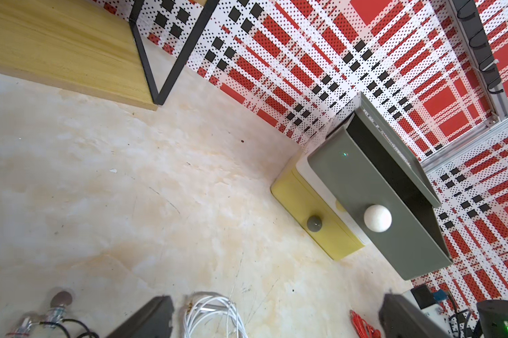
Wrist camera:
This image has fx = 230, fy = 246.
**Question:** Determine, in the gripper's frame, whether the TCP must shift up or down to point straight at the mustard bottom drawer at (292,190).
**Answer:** down

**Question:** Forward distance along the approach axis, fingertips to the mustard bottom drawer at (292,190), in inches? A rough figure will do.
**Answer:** 12

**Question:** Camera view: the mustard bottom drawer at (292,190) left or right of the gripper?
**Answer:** right

